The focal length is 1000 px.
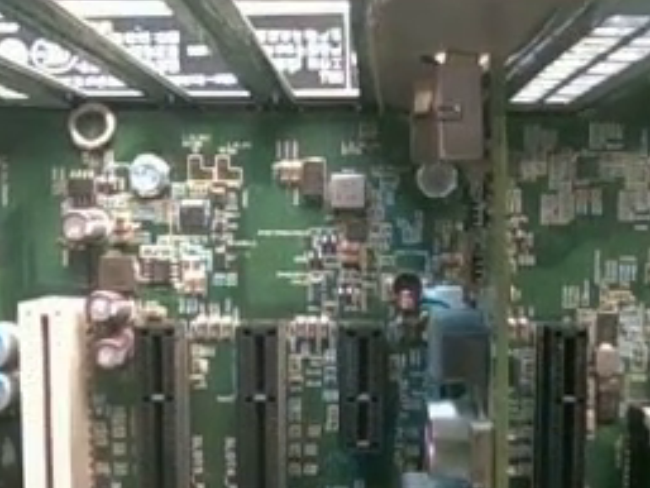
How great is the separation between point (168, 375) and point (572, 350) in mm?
81

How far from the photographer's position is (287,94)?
193 millimetres

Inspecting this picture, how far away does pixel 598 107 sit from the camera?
19.8 cm

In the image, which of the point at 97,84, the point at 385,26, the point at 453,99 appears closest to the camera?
the point at 385,26

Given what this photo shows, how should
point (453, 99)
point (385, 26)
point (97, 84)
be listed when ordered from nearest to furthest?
point (385, 26), point (453, 99), point (97, 84)

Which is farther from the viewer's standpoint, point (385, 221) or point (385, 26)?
point (385, 221)

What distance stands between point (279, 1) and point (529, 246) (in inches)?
2.81

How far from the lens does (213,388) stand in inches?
8.15

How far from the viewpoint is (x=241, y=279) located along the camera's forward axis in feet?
0.677

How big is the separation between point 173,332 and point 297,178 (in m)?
0.040

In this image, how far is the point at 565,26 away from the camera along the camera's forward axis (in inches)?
4.56

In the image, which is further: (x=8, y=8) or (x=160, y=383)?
(x=160, y=383)

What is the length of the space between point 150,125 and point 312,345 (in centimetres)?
5.5

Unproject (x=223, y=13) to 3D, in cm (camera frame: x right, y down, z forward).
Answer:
(-1.2, -2.7, 12.1)

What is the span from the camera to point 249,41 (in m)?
0.139

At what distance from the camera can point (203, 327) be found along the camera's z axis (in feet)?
0.678

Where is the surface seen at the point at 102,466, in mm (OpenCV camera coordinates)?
(-46, 46, 207)

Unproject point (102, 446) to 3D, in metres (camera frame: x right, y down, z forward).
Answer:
(-0.046, 0.042, 0.207)

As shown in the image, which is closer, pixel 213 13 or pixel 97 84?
pixel 213 13

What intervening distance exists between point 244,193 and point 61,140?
0.038 metres

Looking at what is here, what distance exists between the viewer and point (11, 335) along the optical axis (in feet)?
0.673

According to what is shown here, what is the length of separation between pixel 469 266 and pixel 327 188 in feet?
0.108

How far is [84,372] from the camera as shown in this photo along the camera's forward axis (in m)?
0.204
